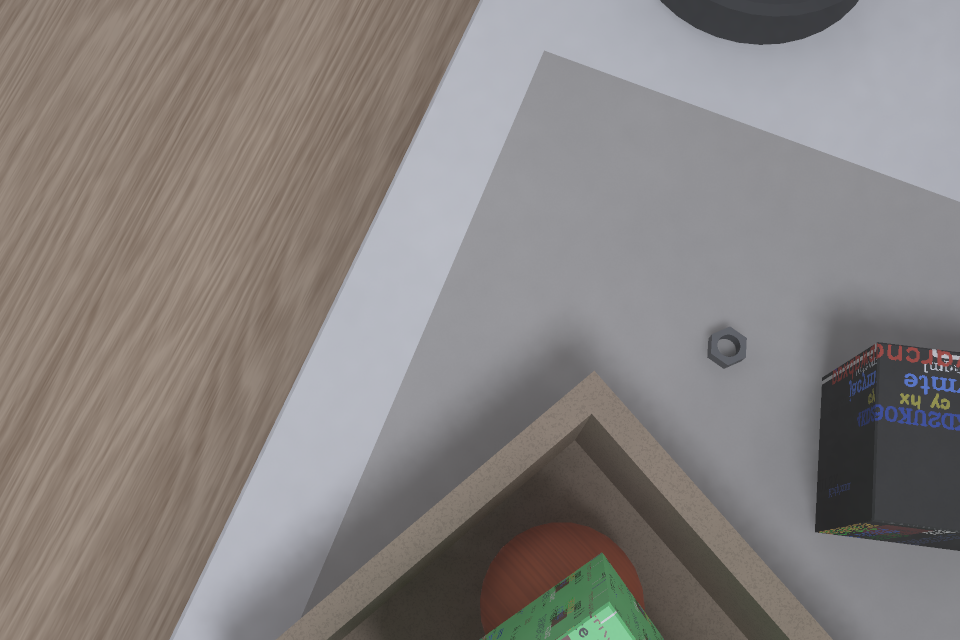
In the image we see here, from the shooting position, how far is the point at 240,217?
1318 mm

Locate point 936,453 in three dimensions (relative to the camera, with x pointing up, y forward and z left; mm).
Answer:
(-52, 416, -178)

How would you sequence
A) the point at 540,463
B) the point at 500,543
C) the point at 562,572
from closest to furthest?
the point at 562,572 → the point at 540,463 → the point at 500,543

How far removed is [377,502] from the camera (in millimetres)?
482

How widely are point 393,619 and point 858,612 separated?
0.204 metres

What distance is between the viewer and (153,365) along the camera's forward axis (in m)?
1.270

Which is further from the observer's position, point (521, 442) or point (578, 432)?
point (578, 432)

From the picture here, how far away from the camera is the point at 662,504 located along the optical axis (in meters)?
0.422

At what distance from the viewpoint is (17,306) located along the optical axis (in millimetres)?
1288

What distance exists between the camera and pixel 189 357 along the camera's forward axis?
4.176 ft

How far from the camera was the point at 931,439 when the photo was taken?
417 millimetres

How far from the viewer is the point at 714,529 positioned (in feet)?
1.330

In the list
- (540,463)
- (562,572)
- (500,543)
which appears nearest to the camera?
(562,572)

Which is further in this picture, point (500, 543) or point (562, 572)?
point (500, 543)

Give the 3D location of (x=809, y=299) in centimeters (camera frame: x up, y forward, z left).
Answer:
(1.0, 50.7, -15.6)

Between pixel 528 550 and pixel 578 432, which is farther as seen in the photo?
pixel 578 432

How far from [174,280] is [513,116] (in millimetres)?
861

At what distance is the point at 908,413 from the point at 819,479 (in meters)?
0.072

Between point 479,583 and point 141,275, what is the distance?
940 mm

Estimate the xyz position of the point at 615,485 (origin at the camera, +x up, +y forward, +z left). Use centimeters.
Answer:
(-7.4, 47.9, -6.1)

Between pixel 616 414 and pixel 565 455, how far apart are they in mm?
74

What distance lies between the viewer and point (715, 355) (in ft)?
1.610

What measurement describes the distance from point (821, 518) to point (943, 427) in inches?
3.00
